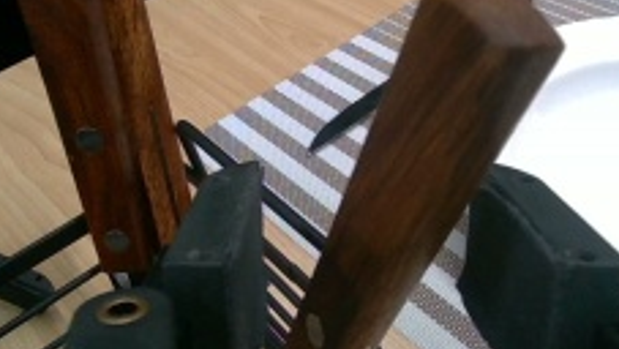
Is it the spot at pixel (374, 151) or the spot at pixel (23, 107) that's farther from the camera?
(a) the spot at pixel (374, 151)
(b) the spot at pixel (23, 107)
(b) the spot at pixel (23, 107)

How far are the spot at pixel (284, 6) and the spot at pixel (23, 107) from each other?
(a) 20.4cm
(b) 30.2cm
(c) 13.7cm
(a) 20.4cm

What distance separates the spot at pixel (421, 287) from the camera?
(a) 7.7cm
(b) 11.6cm
(c) 17.7cm
(d) 26.8cm
(d) 26.8cm

Estimate the camera's range to the spot at pixel (178, 12).
(a) 47.7cm
(b) 84.1cm
(c) 148.5cm
(d) 262.2cm
(a) 47.7cm

Range to the spot at pixel (377, 14)?
(a) 92.1cm
(b) 29.7cm
(c) 63.1cm
(d) 43.3cm
(d) 43.3cm

is the spot at pixel (284, 6) closer than 88cm to the camera
(a) Yes
(b) No
(a) Yes

The spot at pixel (230, 107) is how far from the camera?
(a) 38.1cm
(b) 63.2cm
(a) 38.1cm

